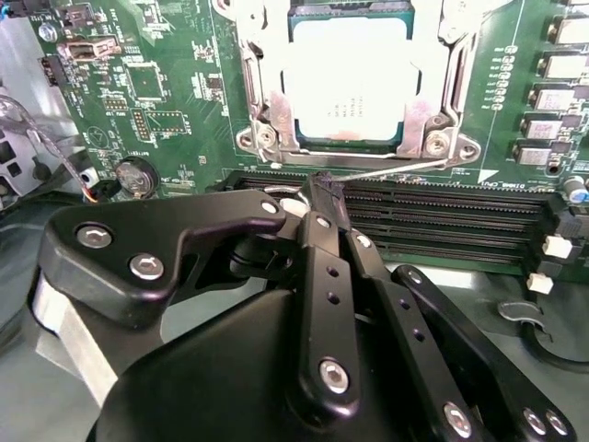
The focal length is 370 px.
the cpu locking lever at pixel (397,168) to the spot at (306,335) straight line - 0.104 meters
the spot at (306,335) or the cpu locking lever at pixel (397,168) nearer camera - the spot at (306,335)
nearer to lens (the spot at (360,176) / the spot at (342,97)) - the spot at (342,97)
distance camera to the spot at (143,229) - 0.080 meters
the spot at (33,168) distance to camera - 0.234 meters
